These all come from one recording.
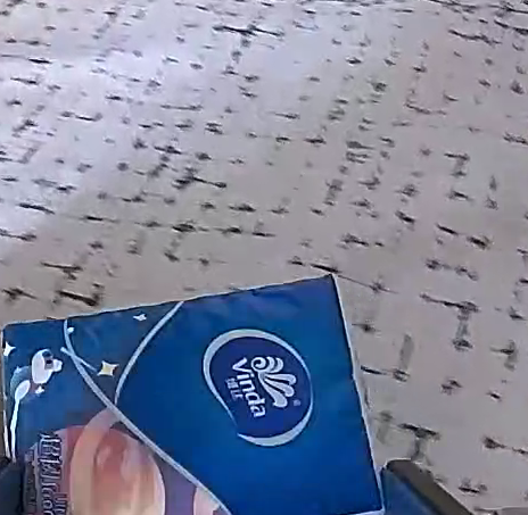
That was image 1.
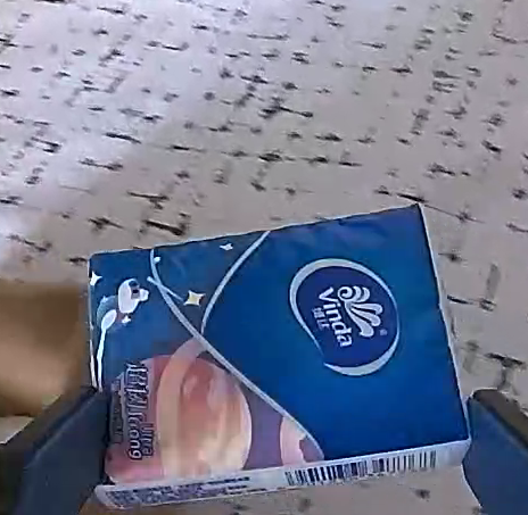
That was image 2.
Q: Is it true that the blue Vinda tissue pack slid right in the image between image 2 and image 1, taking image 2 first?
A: No
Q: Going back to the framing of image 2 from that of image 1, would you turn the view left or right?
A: Left
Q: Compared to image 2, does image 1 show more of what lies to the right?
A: Yes
